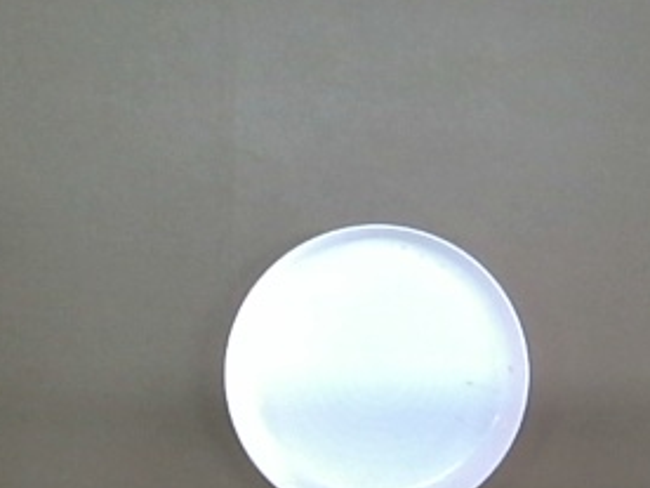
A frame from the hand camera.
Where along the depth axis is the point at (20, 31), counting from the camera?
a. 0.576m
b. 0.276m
a
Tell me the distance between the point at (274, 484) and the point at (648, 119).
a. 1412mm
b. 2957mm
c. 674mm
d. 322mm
d
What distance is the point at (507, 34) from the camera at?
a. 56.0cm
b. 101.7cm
a
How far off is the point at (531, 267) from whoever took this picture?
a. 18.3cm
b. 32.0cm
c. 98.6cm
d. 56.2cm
d
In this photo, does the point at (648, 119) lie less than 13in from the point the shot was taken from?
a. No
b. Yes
a
